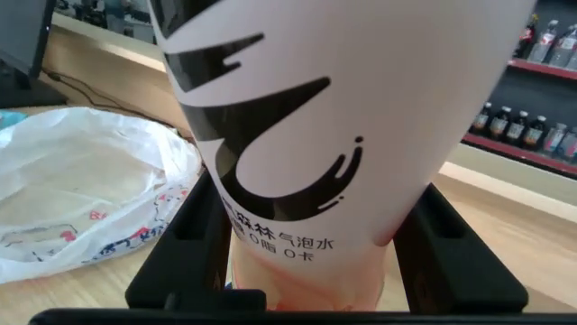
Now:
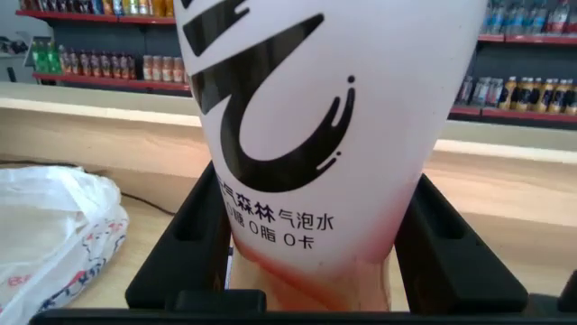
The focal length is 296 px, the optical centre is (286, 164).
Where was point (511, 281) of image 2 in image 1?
on the gripper
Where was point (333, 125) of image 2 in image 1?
moved
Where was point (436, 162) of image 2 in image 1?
[574, 240]
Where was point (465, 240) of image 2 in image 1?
on the gripper
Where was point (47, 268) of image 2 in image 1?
[118, 215]
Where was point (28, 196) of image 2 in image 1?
[128, 143]
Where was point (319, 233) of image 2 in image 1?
moved
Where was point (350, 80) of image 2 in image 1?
moved
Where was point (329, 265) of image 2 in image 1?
moved
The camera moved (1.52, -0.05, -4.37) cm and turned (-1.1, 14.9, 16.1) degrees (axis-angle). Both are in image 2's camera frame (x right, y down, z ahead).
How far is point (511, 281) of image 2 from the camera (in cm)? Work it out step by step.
In image 1: it moves with the camera, so can't triangulate
Depth by eye ≈ 6.7 cm
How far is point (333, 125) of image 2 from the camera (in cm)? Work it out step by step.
In image 1: it moved, so can't triangulate
Depth by eye ≈ 5.9 cm
